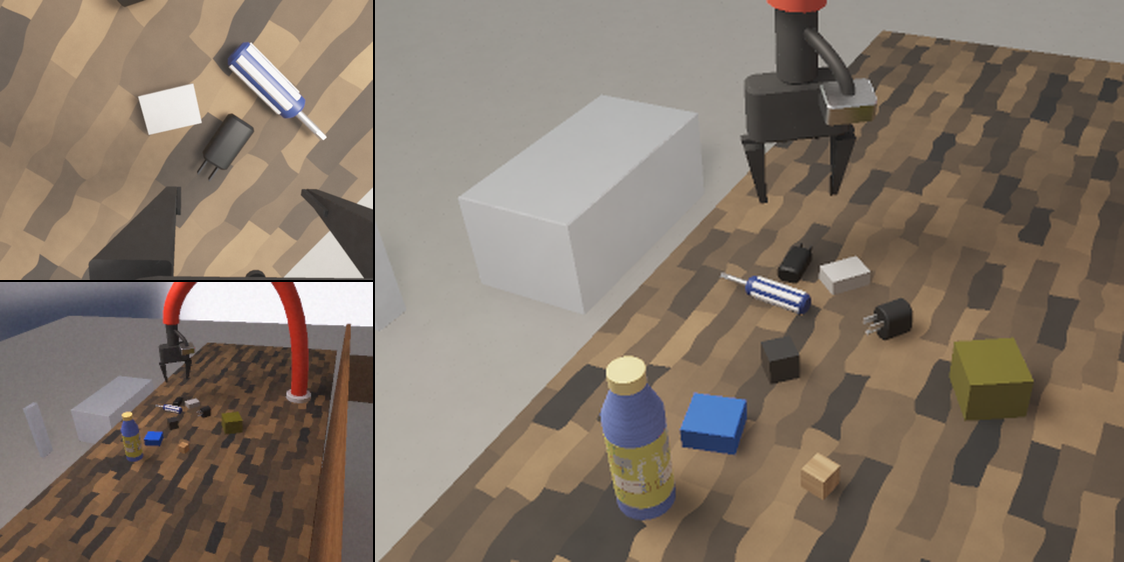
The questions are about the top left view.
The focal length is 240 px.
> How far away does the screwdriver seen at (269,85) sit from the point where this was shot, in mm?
roughly 196 millimeters
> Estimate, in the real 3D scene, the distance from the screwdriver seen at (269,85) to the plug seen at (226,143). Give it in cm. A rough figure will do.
roughly 6 centimeters
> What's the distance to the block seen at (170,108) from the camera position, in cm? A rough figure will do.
roughly 21 centimeters
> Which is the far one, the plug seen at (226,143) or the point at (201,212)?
the point at (201,212)
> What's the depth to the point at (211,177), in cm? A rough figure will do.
roughly 23 centimeters
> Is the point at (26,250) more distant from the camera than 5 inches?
yes
